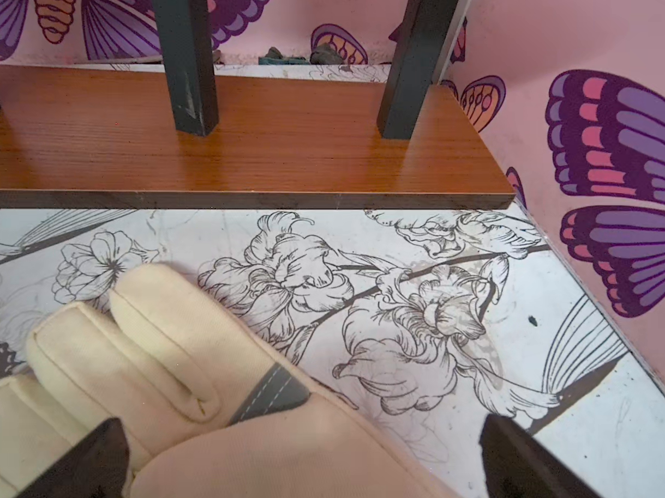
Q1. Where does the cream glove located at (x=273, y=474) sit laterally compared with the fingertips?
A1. 1.4 cm to the left or so.

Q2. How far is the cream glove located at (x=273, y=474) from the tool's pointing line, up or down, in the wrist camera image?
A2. You need 5.2 cm down.

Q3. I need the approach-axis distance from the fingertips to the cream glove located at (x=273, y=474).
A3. Around 2.4 cm to go.

